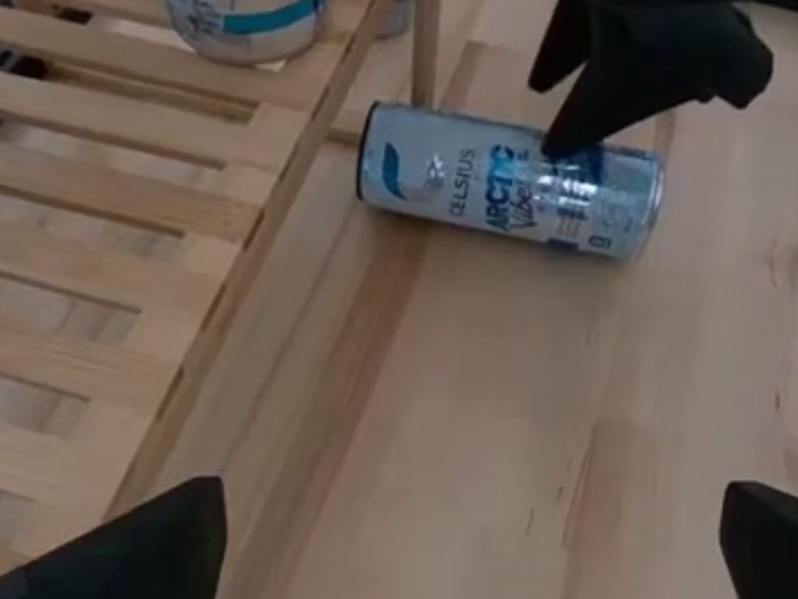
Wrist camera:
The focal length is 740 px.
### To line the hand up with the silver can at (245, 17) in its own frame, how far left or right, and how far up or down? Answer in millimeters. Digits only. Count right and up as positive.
(-63, 85)

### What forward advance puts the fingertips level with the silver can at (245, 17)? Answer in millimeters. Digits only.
144

